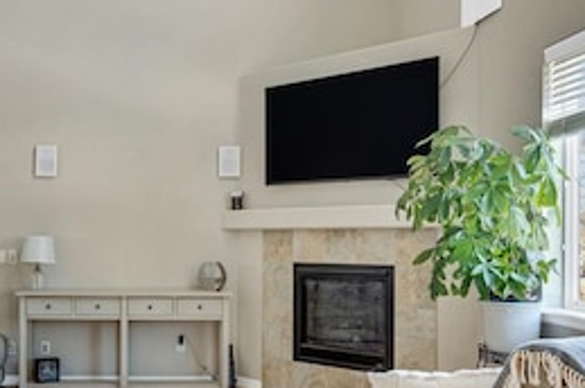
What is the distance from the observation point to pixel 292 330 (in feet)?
17.4

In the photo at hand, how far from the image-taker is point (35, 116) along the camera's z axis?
5.30m

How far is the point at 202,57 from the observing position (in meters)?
5.64

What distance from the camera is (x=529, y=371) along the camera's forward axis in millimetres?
1687

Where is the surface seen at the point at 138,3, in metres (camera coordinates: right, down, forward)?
(-1.34, -1.63, 5.54)

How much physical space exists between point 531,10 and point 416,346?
224 cm

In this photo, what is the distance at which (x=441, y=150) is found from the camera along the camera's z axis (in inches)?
146

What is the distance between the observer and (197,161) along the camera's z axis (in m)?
5.56

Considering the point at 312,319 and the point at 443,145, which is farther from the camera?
the point at 312,319

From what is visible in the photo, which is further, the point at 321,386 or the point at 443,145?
the point at 321,386

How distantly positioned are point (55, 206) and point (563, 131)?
3.70 metres

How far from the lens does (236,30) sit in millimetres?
5720

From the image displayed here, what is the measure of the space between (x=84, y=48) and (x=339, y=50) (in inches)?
85.7

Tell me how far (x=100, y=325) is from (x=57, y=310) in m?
0.51

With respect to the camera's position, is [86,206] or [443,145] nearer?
[443,145]

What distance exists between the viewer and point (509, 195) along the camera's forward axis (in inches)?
138

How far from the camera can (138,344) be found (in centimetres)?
532

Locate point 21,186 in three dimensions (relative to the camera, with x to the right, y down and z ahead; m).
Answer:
(-2.31, -0.08, 5.23)

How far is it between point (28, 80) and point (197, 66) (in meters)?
1.46

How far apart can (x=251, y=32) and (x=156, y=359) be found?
115 inches

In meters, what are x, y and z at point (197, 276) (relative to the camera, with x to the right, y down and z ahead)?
(-0.82, 0.70, 5.48)
